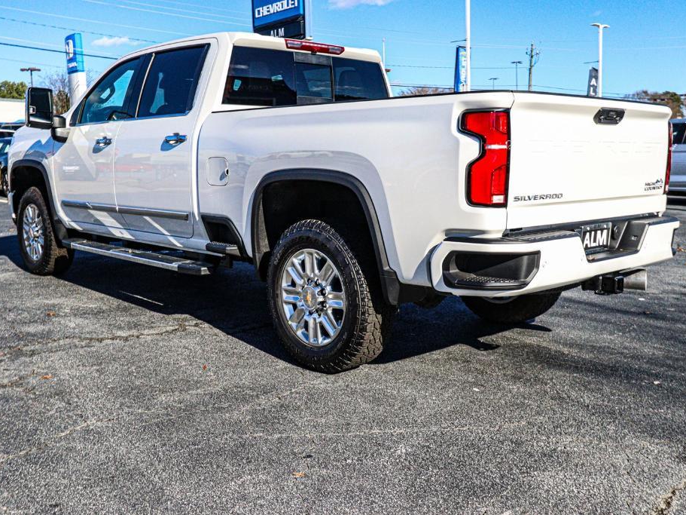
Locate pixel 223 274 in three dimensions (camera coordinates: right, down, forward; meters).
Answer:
(-1.27, 0.18, 7.69)

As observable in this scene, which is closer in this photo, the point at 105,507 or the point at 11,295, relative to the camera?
the point at 105,507

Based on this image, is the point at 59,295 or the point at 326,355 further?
the point at 59,295

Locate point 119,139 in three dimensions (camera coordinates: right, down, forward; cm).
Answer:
(-180, -95, 587)

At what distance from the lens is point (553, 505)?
9.03 ft

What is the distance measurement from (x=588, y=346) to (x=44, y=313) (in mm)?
4192

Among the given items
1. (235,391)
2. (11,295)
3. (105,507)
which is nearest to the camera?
(105,507)

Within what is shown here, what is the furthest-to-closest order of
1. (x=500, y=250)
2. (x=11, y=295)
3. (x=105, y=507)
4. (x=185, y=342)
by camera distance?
(x=11, y=295)
(x=185, y=342)
(x=500, y=250)
(x=105, y=507)

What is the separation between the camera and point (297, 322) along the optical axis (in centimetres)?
447

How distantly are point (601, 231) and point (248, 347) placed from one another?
7.72 ft

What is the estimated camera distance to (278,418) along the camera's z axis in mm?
3608

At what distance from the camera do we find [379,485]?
115 inches

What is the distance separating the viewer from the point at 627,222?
4207 mm

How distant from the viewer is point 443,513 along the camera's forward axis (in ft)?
8.87

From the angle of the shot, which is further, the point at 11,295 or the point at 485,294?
the point at 11,295

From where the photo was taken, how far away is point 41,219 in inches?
284

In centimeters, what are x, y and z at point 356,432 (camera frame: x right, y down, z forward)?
(6, 83, 345)

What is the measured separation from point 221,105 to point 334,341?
2045 mm

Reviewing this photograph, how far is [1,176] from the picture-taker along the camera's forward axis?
1941cm

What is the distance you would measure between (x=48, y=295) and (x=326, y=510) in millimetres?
4643

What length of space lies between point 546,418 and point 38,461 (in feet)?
7.77

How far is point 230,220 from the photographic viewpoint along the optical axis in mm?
4908

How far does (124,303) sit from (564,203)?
3973 mm
